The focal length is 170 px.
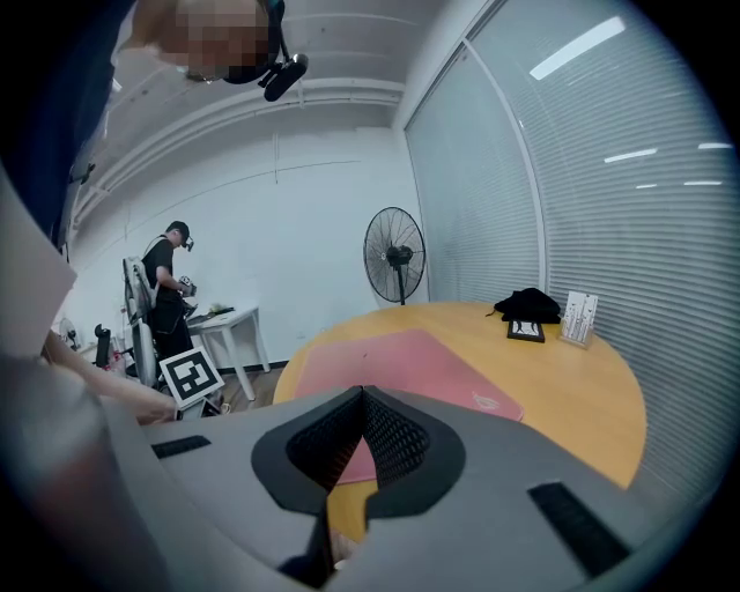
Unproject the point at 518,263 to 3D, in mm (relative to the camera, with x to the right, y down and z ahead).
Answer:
(744, -194, 689)

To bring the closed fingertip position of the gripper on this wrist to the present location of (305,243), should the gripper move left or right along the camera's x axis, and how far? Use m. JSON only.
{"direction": "left", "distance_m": 0.572}

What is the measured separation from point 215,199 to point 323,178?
115.8 cm

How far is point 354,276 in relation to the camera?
1.694 metres

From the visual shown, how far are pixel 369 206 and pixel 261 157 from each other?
1.257 metres

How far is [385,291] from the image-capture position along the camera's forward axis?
1494 mm

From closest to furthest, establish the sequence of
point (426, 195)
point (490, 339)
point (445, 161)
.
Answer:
point (490, 339), point (445, 161), point (426, 195)

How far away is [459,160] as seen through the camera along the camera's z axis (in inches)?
33.61

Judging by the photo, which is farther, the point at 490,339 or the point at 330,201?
the point at 330,201

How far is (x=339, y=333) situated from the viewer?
2.171 ft

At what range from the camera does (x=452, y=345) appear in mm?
454

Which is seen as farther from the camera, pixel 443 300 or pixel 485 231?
pixel 443 300

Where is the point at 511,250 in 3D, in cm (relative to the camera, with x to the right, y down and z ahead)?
(72.9, -26.3, 71.4)

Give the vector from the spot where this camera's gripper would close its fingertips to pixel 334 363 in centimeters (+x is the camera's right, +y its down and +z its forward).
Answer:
(-7.8, 11.0, 34.2)

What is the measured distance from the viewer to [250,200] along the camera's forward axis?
1.397 meters

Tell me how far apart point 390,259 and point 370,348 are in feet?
3.334

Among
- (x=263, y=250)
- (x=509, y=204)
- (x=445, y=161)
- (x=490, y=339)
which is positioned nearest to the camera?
(x=490, y=339)

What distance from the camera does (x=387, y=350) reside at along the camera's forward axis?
0.481 metres

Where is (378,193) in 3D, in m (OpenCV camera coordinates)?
(0.119, -1.089, 1.582)

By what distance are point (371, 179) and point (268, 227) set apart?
111.6 centimetres

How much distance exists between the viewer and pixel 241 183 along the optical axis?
4.407 ft

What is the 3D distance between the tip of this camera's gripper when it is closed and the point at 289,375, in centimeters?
38.9

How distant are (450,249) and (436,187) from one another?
498mm

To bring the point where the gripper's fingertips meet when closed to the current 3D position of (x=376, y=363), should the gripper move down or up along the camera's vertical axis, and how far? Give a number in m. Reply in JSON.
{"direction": "down", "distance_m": 0.101}

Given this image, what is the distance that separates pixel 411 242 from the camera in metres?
1.323

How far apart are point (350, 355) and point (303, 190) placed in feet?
5.538

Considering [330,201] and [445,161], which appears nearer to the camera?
[445,161]
